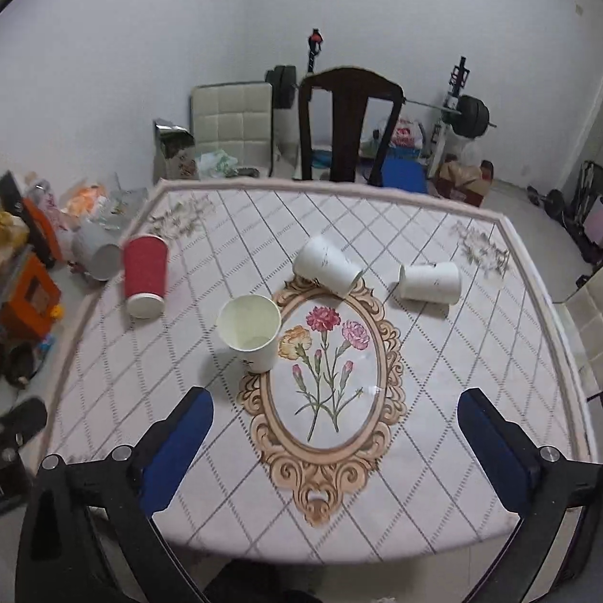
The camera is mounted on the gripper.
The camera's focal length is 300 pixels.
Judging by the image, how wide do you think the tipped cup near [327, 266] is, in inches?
Roughly 2.3 in.
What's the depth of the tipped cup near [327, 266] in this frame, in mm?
421 mm.
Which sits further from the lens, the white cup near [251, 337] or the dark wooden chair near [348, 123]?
The dark wooden chair.
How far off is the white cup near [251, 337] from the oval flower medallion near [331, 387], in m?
0.122 m
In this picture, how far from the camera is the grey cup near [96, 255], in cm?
Roughly 37.8 cm from the viewpoint.
